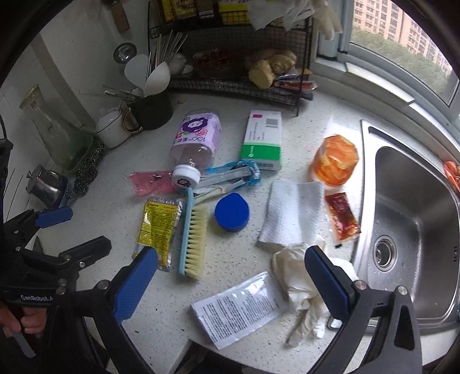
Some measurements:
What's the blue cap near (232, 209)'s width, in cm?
4.2cm.
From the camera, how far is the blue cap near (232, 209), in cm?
20.9cm.
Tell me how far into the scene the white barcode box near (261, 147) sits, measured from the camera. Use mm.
239mm.
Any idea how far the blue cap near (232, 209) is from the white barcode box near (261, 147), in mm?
100mm.
